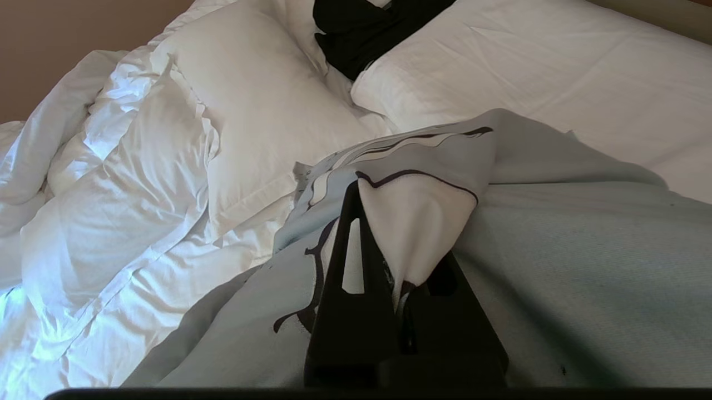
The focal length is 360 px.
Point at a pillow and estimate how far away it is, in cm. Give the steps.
Location: (104, 228)
Edge pixels: (75, 184), (157, 257)
Apparent span = sqrt((157 - 75)^2 + (257 - 184)^2) = 110 px
True span ≈ 30.9 cm
Distance from the camera = focal length * true span / apparent span = 360 * 30.9 / 110 = 101.1 cm
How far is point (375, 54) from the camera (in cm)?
92.5
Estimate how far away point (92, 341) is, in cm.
93.7
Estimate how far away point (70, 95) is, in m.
1.353
